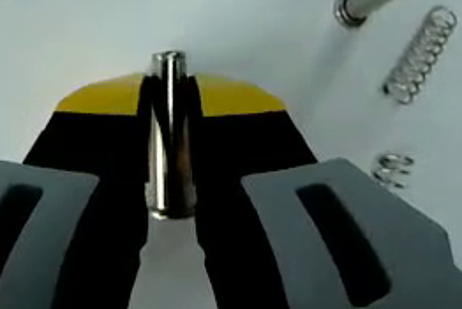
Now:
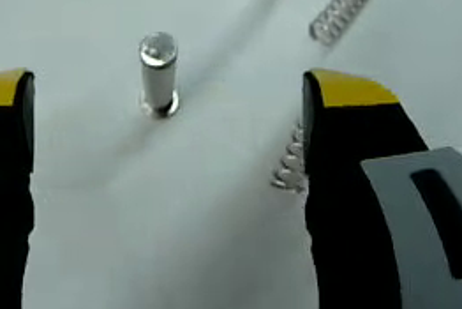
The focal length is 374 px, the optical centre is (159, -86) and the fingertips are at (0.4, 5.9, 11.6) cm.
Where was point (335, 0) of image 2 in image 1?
[412, 50]
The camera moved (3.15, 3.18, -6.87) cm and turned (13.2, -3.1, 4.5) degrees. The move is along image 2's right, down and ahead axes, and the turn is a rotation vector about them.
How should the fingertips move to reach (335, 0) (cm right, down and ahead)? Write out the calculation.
Same point in image 1: (412, 50)
Lens distortion: too large to triangulate
Depth by eye: about 17.7 cm
Right of the camera: about 9.2 cm
Down from the camera: about 4.5 cm
From the fingertips = (right, down, depth) - fingertips = (9.2, 4.5, 17.7) - (0.4, 5.9, 11.6) = (8.8, -1.4, 6.1) cm
If I closed now, would that point be between the fingertips? no
